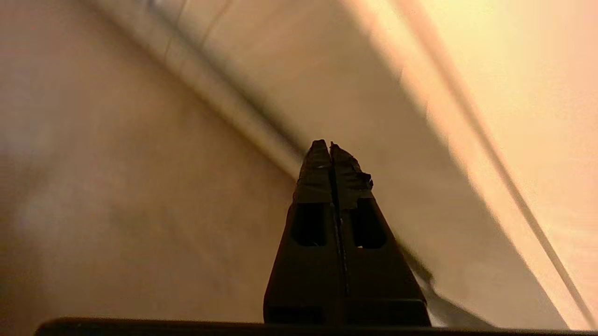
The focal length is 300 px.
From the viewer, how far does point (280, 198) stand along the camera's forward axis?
582 mm

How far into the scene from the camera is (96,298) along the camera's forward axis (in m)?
0.45

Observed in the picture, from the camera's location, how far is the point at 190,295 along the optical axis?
515mm

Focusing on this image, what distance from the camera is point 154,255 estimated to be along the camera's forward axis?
1.581ft

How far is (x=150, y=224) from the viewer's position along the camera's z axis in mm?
475

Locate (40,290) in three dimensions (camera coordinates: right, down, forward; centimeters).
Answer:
(-36.1, 16.9, 41.6)

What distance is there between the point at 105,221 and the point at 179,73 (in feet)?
0.82

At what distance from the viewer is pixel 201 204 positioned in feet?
1.68

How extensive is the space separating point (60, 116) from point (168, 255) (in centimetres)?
25.5

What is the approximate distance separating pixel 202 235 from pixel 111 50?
314mm

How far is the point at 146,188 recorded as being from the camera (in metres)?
0.47

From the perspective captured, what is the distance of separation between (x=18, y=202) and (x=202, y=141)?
0.25m

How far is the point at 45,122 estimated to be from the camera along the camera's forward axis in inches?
15.80

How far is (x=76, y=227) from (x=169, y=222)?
124mm

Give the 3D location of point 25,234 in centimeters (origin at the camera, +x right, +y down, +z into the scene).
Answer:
(-36.9, 8.8, 40.3)

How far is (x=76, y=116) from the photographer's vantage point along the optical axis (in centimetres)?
41.7

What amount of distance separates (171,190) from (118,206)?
0.08 meters

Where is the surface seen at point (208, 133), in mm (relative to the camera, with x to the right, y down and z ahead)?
(-155, -60, 506)

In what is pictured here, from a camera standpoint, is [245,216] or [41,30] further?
[245,216]

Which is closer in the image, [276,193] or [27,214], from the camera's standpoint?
[27,214]
